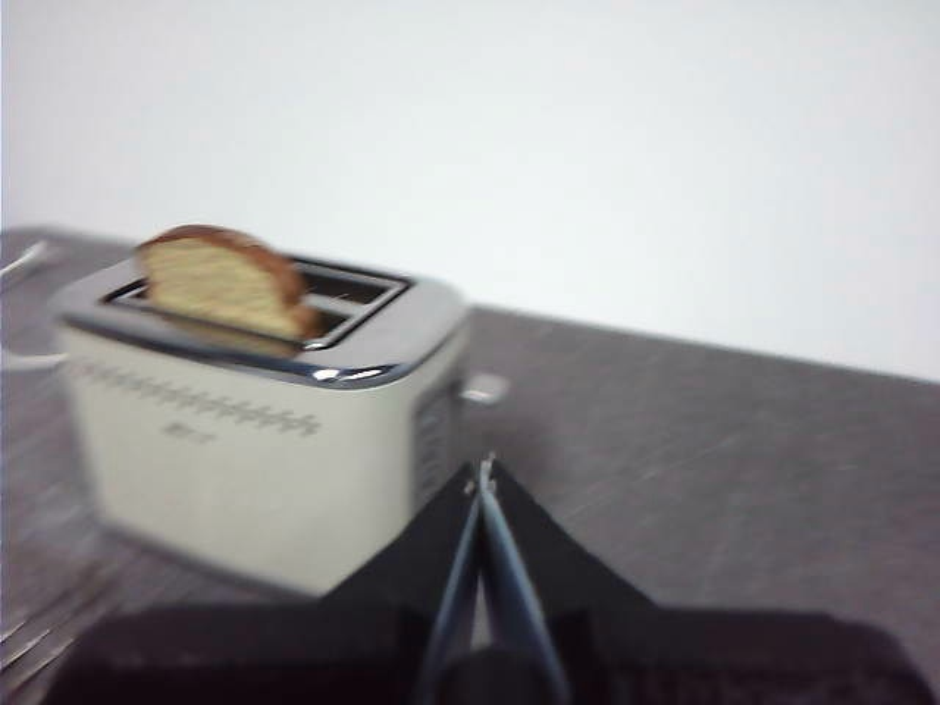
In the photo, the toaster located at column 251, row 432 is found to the left of the gripper.
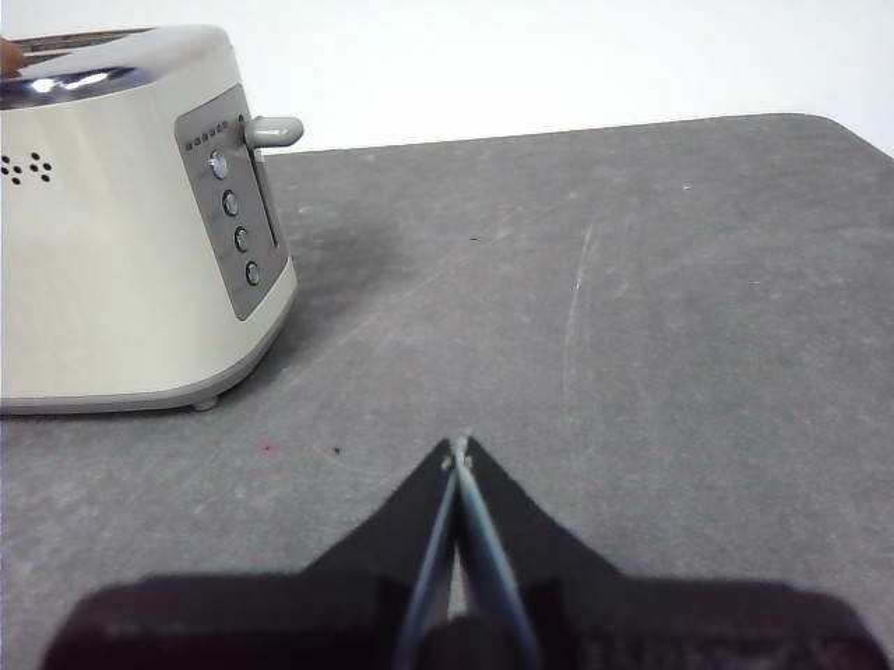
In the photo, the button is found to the left of the gripper.
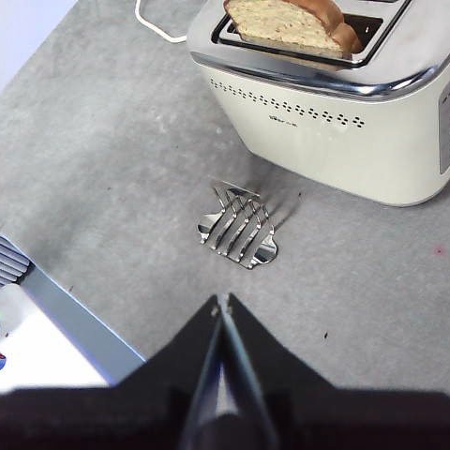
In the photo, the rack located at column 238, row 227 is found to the right of the gripper.
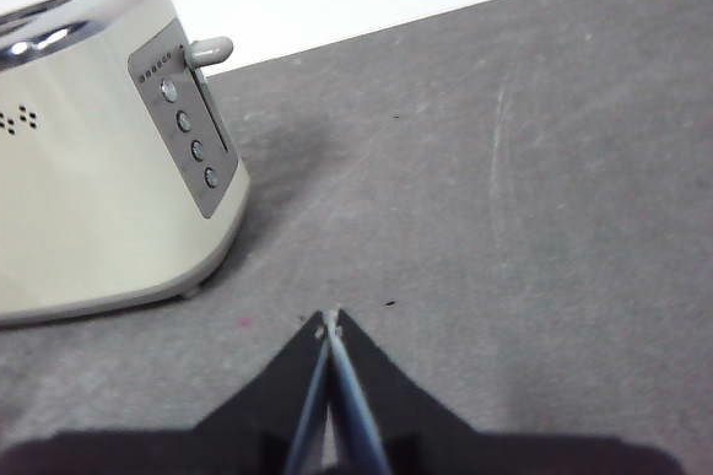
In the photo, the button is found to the left of the gripper.
